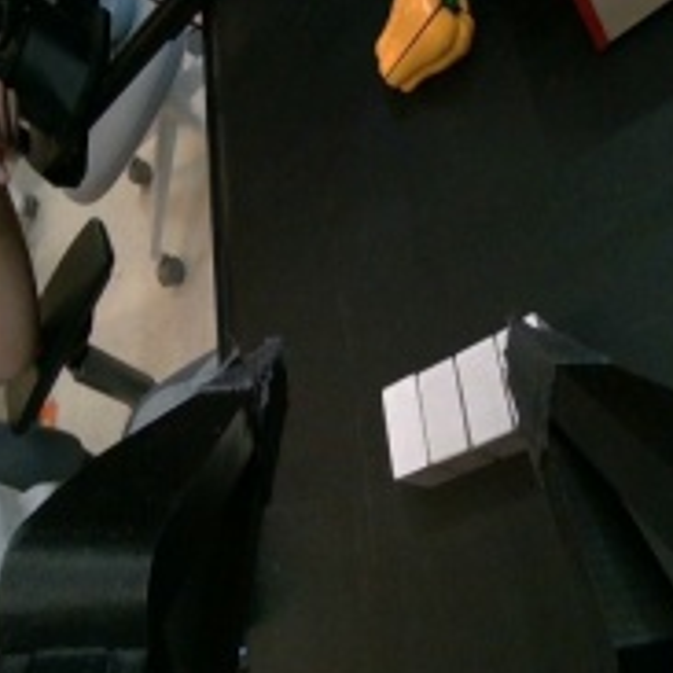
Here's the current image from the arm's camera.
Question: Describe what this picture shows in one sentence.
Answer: A gripper's two dark fingers reach over a black tabletop holding a white segmented block and a yellow-orange pepper-shaped object, with office chairs and a pale floor off to the left.

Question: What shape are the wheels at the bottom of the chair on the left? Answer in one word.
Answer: Round

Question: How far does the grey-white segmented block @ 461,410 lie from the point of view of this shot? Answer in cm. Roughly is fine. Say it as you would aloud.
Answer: Twenty-eight centimetres.

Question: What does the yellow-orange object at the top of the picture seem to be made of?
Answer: It seems to be made of shiny plastic.

